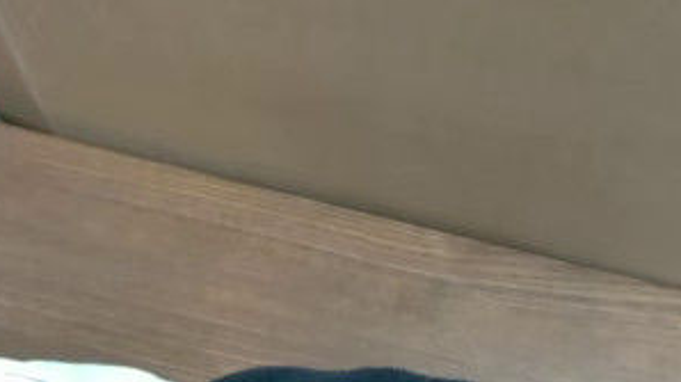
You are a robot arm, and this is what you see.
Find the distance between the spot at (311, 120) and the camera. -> Around 55.6 cm.
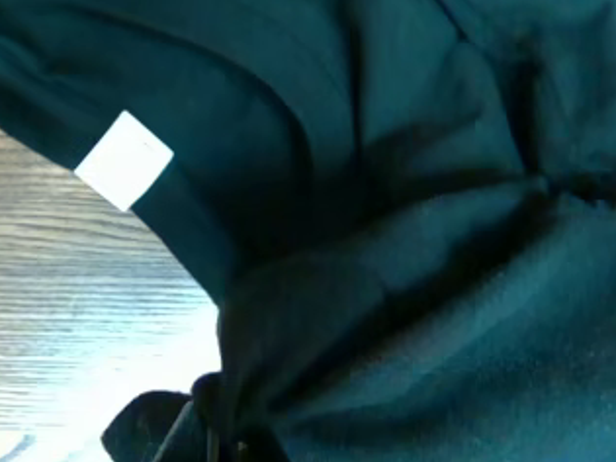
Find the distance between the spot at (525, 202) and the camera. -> Around 25.4 cm.
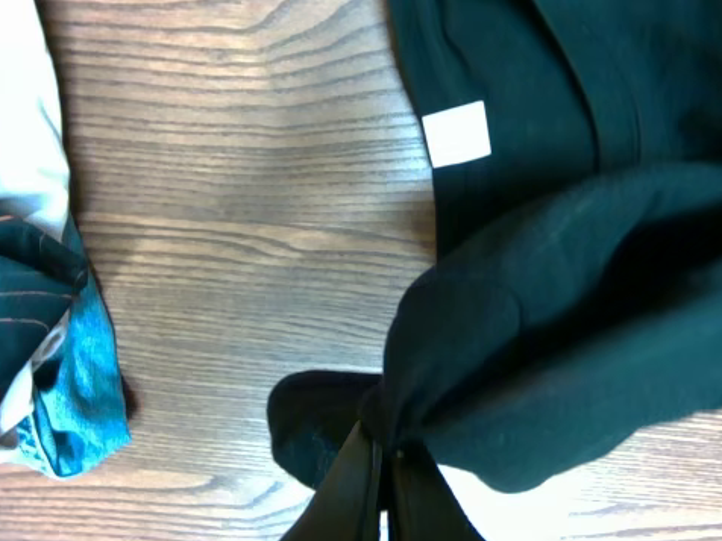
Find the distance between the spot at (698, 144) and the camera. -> Around 24.0 cm.
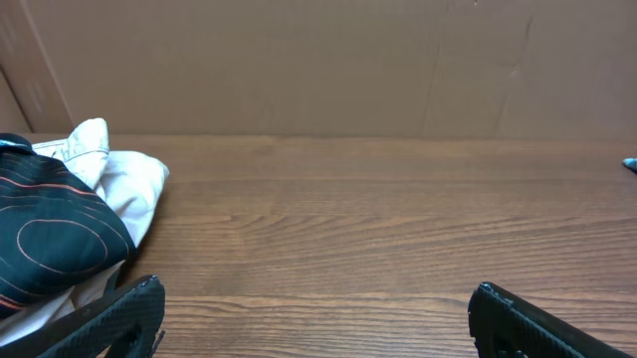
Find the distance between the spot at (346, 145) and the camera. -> Around 58.8 cm.
